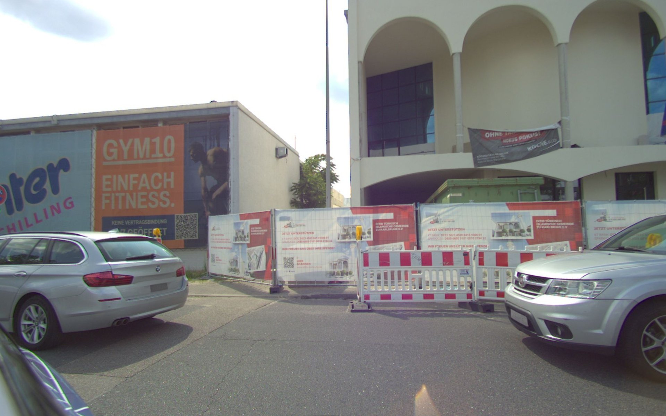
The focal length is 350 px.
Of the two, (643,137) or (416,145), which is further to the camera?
(416,145)

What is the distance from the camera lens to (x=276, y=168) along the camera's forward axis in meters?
21.9

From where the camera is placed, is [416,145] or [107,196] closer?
[107,196]

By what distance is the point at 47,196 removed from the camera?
18.1 m

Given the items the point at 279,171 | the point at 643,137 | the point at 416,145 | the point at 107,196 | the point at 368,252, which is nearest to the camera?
the point at 368,252

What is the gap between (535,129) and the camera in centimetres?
1448

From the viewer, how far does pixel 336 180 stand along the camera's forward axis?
28767 millimetres

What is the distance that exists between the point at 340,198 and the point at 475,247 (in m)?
56.4

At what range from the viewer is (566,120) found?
561 inches

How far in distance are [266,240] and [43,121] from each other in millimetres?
16982

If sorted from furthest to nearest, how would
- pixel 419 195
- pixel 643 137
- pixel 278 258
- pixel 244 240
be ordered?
1. pixel 419 195
2. pixel 643 137
3. pixel 244 240
4. pixel 278 258

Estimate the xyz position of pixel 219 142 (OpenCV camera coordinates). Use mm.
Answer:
(-5251, -3021, 16723)

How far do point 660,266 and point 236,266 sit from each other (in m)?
8.67

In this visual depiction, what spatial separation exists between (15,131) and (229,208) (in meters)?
12.8

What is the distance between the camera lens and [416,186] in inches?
893

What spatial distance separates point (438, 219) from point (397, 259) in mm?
1897

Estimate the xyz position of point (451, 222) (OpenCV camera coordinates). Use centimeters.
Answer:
(278, 34, 782)

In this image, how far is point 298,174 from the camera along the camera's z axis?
90.4 ft

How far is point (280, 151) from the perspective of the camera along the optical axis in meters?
21.7

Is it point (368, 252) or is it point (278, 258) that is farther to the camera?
point (278, 258)

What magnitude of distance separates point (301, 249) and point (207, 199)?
385 inches

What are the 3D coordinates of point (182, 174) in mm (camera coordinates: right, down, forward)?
(-7124, -1547, 16939)

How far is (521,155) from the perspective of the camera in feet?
47.4
